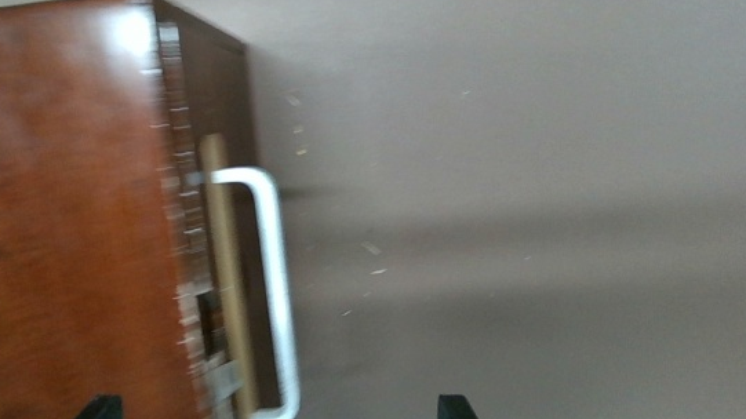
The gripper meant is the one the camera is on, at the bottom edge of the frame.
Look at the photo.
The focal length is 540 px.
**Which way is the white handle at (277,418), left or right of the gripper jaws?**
left

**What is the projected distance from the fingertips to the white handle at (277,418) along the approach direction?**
0.159 m

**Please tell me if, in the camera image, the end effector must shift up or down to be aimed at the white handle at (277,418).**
down

